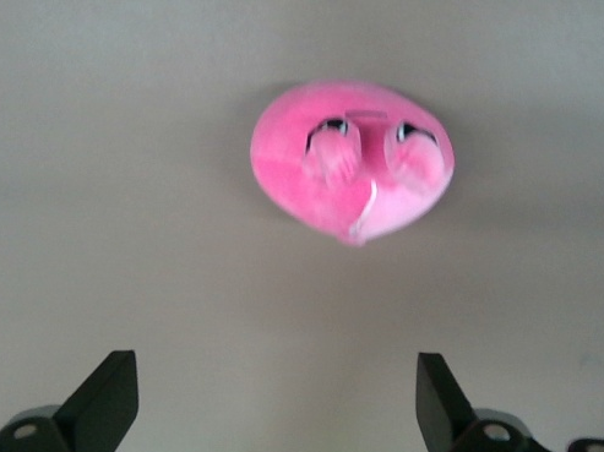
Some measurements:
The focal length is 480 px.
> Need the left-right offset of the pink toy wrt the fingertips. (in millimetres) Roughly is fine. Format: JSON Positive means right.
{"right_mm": 40}
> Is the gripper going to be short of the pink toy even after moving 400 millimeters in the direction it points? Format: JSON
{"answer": false}
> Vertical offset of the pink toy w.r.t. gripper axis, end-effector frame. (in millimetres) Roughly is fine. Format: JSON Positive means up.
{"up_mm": 80}
